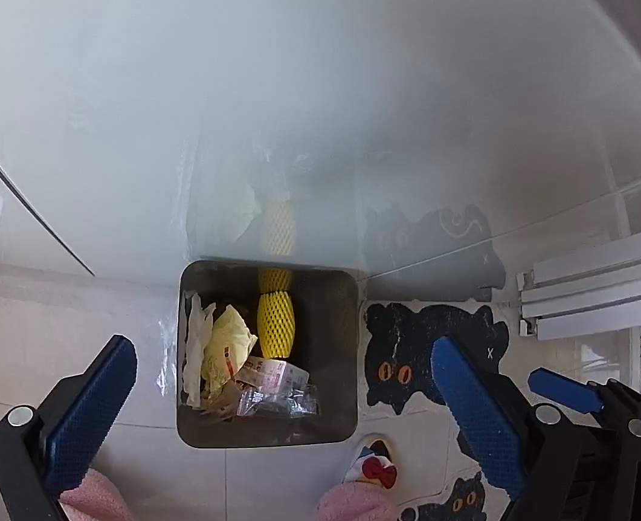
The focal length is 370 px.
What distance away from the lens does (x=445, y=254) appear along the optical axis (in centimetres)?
36.9

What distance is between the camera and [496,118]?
0.439 feet

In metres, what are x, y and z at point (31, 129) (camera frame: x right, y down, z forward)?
(-0.134, -0.059, 0.126)

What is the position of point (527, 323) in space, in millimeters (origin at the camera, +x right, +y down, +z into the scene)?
(673, 211, 1066)

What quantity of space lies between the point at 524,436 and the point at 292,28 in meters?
0.121

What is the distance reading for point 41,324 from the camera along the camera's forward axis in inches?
22.08

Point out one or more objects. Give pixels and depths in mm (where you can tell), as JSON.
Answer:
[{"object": "square metal trash bin", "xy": [333, 364], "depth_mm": 449}, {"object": "clear plastic wrapper", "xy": [280, 398]}, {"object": "window track", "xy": [618, 285]}, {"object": "black cat floor mat", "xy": [409, 339], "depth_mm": 894}, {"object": "yellow foam net", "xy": [275, 323]}, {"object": "white tissue", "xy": [194, 333], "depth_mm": 390}]

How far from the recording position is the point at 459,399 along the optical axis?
0.321 feet

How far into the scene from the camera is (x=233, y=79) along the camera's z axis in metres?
0.114

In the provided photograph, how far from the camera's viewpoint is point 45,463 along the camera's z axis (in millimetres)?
55

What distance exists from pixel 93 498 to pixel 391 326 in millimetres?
723

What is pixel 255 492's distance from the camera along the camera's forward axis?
2.205ft

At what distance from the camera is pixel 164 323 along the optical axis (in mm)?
669

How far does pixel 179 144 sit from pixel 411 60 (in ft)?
0.352

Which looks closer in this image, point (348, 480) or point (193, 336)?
point (193, 336)

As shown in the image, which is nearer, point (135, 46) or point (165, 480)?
point (135, 46)

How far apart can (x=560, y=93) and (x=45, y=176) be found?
0.270 m

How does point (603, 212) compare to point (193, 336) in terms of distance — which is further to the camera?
point (193, 336)
